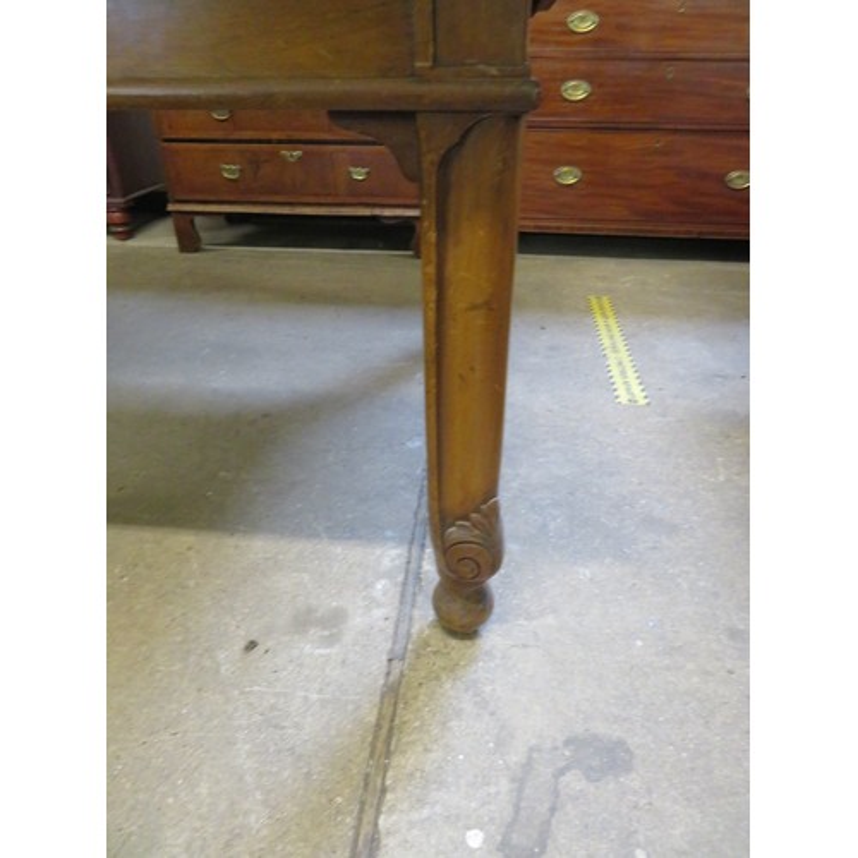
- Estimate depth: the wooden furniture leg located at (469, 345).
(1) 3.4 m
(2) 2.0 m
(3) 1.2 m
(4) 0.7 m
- 3
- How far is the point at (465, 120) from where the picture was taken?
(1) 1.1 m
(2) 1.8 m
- 1
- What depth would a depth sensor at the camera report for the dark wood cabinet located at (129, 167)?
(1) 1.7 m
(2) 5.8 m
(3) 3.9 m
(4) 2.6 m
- 4
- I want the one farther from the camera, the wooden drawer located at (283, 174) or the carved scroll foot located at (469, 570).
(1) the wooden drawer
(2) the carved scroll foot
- 1
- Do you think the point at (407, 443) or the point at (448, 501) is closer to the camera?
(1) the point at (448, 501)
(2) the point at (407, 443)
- 1
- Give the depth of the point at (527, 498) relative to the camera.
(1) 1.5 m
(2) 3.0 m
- 1
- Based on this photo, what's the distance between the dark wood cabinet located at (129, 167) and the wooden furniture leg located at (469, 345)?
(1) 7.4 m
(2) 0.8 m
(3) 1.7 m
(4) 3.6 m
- 3
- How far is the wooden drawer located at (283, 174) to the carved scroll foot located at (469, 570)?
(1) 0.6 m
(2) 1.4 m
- 2
